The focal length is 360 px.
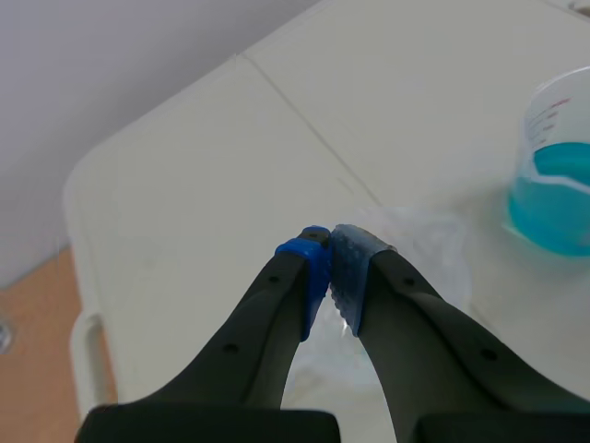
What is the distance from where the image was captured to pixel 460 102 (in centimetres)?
32.3

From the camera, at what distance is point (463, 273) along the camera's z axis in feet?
0.83

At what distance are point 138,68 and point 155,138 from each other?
0.20 m

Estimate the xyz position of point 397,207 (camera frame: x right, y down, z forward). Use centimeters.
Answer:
(8.0, -1.8, 29.2)

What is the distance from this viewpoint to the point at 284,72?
1.349ft

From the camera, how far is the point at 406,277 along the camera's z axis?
0.08 meters

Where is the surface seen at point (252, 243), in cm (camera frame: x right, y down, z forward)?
(-4.0, 1.2, 31.7)

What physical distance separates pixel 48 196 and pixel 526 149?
68.8 cm

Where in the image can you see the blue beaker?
(555, 198)

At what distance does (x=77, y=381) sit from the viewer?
31.1cm

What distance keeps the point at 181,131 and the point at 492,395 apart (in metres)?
0.42

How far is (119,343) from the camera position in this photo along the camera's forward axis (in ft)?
1.00

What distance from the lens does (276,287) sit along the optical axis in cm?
8.0

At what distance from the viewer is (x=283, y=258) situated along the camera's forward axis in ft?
0.30

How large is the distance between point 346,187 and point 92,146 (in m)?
0.48

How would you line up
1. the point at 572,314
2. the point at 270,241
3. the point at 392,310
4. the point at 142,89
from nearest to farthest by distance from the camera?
1. the point at 392,310
2. the point at 572,314
3. the point at 270,241
4. the point at 142,89

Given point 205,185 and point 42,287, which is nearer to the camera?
point 205,185

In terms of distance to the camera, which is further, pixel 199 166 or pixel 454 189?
pixel 199 166
